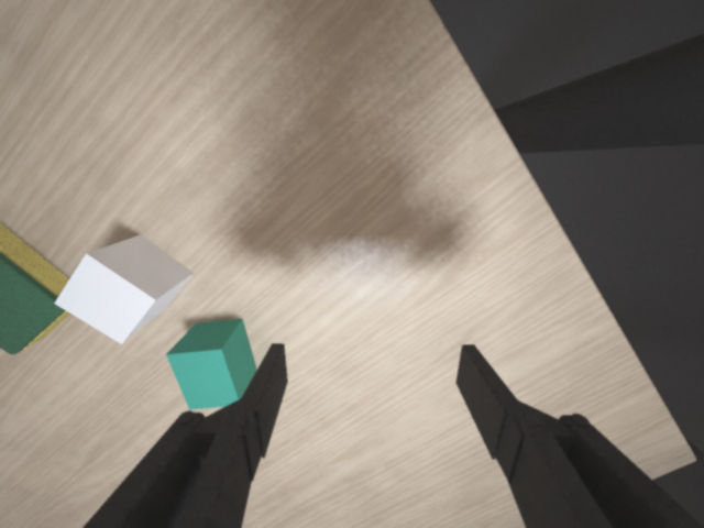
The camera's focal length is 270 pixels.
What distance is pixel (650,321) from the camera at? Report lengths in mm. 1169
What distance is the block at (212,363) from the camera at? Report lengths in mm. 206
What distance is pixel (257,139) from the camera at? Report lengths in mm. 192
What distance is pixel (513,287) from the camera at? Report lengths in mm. 234
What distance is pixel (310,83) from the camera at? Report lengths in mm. 180
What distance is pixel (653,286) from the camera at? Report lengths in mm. 1111
